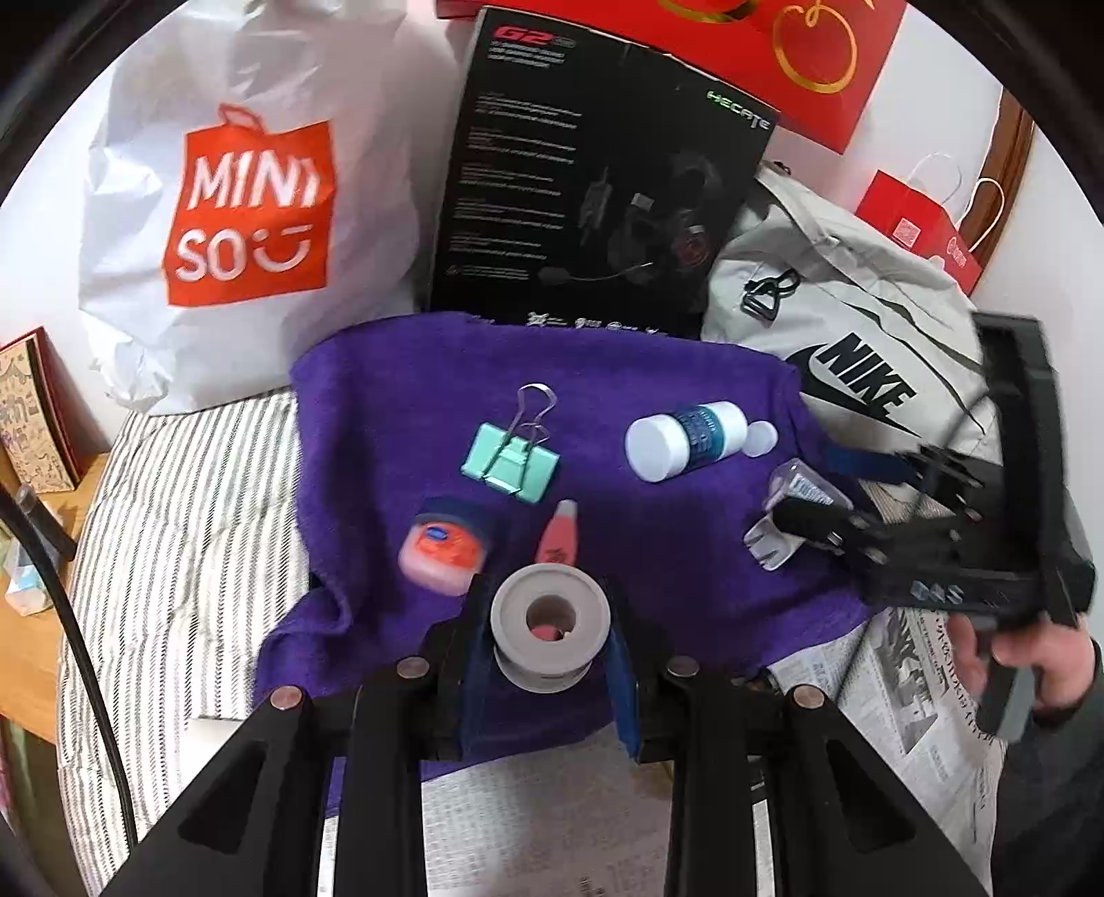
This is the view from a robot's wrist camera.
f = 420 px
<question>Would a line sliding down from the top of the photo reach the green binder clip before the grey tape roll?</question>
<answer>yes</answer>
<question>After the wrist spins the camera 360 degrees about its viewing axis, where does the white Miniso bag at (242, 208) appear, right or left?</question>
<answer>left</answer>
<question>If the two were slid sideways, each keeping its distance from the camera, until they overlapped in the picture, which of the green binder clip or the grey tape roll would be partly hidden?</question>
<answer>the green binder clip</answer>
